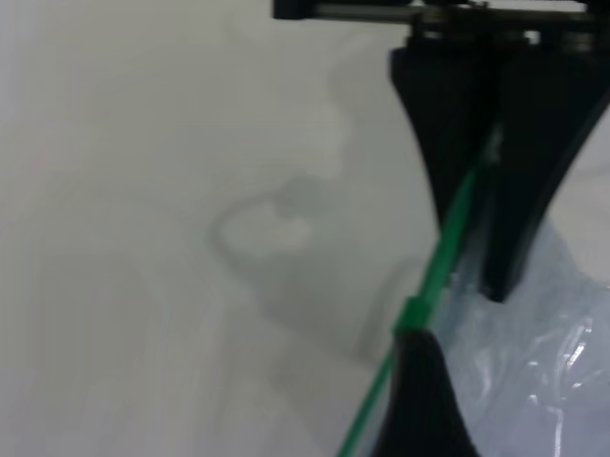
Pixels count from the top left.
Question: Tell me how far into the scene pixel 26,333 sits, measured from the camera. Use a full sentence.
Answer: Pixel 26,333 has a depth from the camera of 29 cm.

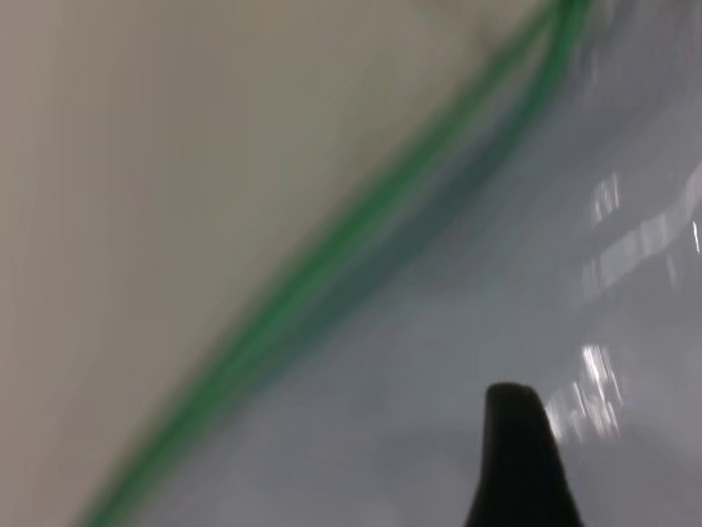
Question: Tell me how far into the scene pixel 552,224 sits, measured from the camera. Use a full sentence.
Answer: Pixel 552,224 has a depth from the camera of 29 cm.

